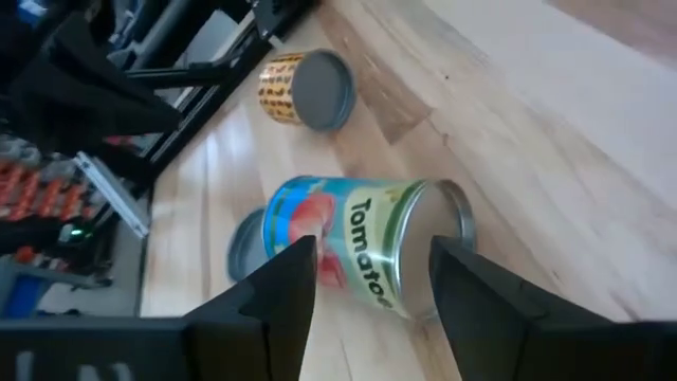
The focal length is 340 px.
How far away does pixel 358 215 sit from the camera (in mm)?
159

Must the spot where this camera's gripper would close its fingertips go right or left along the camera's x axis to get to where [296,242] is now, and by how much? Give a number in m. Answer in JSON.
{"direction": "left", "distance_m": 0.024}

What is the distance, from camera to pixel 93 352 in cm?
3.6

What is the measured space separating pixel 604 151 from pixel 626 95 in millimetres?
31

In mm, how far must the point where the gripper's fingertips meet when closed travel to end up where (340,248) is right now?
54

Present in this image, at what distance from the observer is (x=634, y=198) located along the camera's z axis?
14.8 centimetres

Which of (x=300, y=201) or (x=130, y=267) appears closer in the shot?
(x=300, y=201)

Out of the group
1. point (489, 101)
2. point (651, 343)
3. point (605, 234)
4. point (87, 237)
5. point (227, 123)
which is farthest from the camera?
point (87, 237)

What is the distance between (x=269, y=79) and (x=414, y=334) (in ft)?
0.731

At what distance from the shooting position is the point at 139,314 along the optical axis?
16.35 inches

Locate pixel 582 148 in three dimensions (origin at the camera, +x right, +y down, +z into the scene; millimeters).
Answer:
(118, -23, 169)

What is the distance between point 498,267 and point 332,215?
9.7 centimetres

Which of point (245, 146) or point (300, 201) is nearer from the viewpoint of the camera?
point (300, 201)

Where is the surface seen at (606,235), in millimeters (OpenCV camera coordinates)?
(115, 18, 149)

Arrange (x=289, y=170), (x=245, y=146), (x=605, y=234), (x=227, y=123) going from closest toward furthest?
(x=605, y=234) → (x=289, y=170) → (x=245, y=146) → (x=227, y=123)

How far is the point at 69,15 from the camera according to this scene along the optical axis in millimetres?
216

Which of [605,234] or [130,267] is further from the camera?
[130,267]

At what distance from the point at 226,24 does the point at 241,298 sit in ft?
2.628

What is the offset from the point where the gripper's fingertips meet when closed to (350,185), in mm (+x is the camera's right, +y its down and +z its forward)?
(-7, -23, 69)

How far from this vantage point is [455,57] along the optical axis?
0.248 m

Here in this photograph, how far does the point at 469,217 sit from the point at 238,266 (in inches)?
7.13

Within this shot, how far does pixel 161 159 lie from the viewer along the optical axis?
550mm

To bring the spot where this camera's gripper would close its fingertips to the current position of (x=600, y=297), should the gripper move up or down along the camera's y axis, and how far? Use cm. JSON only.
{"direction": "down", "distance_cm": 2.5}

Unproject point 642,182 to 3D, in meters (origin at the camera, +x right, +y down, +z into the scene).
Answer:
(0.130, -0.005, 0.148)

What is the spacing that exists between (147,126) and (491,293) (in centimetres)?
23.1

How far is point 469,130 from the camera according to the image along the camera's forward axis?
0.710 feet

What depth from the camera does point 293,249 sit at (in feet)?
0.309
